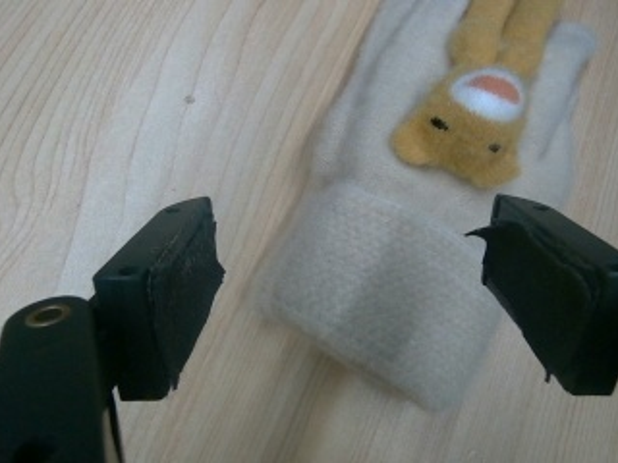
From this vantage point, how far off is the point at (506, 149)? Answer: I'd estimate 12.7cm.
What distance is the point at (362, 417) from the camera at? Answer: Approximately 15.7cm.
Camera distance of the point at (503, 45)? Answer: It's 15.3cm away.
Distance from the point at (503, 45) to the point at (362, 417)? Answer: Close to 15.0cm.
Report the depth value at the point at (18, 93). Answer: Estimated at 17.7cm.
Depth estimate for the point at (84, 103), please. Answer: The camera is 17.8cm from the point at (84, 103).
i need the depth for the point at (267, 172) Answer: Around 17.6cm.
